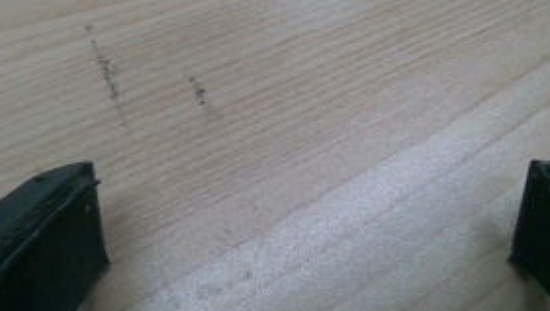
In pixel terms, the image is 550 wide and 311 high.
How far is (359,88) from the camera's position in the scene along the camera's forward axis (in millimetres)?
117

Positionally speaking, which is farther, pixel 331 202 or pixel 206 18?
pixel 206 18

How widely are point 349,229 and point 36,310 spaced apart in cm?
6.5

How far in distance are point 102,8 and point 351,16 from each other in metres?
0.077

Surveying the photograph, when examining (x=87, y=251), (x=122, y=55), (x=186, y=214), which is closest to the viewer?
(x=87, y=251)

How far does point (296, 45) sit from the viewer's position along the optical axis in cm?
12.4

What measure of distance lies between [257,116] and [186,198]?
0.094 ft

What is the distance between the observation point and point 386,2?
0.431 feet

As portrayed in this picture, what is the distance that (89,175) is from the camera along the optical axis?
0.081 m

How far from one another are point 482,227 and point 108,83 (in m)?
0.103

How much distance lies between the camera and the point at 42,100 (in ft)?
0.376

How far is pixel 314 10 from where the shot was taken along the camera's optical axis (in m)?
0.130

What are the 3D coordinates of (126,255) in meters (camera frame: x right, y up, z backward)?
(-0.034, -0.023, -0.096)

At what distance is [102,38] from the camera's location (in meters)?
0.125

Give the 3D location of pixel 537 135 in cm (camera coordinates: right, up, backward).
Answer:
(6.8, 0.5, -11.1)

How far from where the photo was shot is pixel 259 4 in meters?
0.131

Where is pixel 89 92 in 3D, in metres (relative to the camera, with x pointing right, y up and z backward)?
(-0.052, 0.017, -0.116)

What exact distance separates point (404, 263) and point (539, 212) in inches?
1.16

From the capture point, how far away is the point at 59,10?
0.424ft

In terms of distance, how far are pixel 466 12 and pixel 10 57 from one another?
137mm

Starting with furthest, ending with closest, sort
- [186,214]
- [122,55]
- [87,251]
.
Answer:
[122,55], [186,214], [87,251]

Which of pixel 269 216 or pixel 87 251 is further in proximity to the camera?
pixel 269 216

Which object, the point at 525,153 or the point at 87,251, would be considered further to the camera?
the point at 525,153
